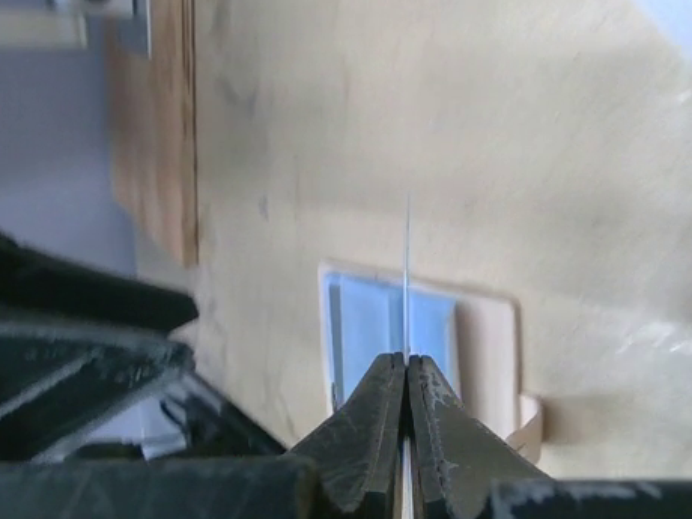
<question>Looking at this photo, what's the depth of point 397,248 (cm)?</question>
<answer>33.8</answer>
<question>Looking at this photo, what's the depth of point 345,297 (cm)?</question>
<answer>38.0</answer>
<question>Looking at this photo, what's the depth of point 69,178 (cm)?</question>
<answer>74.1</answer>
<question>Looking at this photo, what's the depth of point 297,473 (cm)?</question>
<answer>3.4</answer>
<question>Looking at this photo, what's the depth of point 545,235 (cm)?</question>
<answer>25.2</answer>
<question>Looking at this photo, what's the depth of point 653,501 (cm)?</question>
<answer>3.1</answer>
